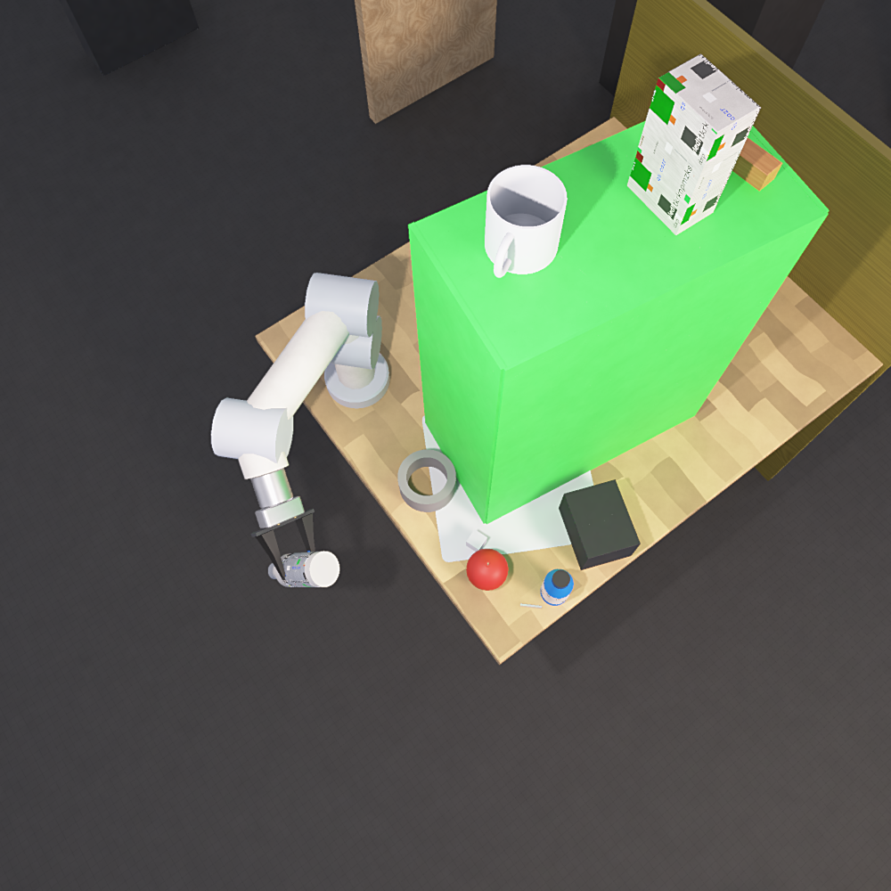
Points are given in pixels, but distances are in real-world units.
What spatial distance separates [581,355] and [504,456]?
245 millimetres

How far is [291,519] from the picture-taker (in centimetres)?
133.7

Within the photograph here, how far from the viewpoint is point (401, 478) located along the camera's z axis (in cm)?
147.1

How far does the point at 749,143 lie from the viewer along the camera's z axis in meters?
1.01

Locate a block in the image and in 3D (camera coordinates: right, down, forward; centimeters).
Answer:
(756, 165), at (38.9, -35.1, 99.8)

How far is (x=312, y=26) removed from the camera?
2.91 metres

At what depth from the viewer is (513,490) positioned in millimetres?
1376

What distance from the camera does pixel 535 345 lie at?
0.94 meters

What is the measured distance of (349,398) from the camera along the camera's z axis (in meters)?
1.55

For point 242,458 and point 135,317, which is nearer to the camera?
point 242,458

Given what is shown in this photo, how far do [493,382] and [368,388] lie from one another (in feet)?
2.02

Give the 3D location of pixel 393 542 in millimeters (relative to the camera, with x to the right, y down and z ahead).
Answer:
(-141, 262, 2158)

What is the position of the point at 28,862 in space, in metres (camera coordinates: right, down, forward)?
(-0.978, 0.978, 1.869)

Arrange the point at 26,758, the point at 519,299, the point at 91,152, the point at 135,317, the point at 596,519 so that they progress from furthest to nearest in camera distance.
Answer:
1. the point at 91,152
2. the point at 135,317
3. the point at 26,758
4. the point at 596,519
5. the point at 519,299

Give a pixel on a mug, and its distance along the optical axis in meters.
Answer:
(525, 208), 0.996 meters

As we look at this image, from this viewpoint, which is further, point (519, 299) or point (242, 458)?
point (242, 458)

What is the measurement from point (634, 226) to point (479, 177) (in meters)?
1.75

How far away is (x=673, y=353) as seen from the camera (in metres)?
1.17

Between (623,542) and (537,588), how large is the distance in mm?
177
